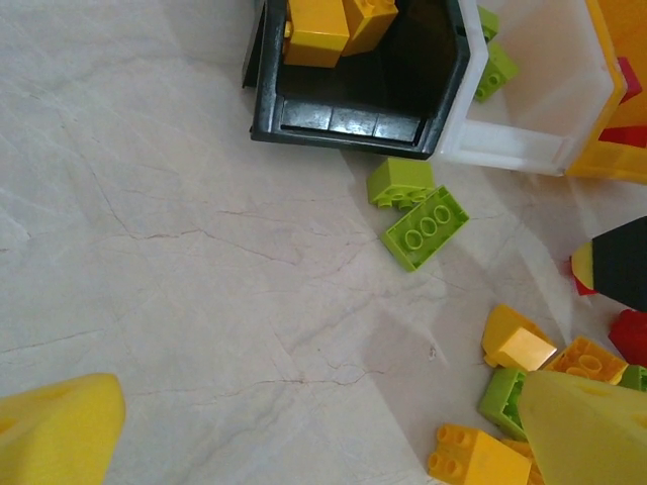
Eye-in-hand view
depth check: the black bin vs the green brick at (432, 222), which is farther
The green brick.
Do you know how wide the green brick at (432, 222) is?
About 1.2 inches.
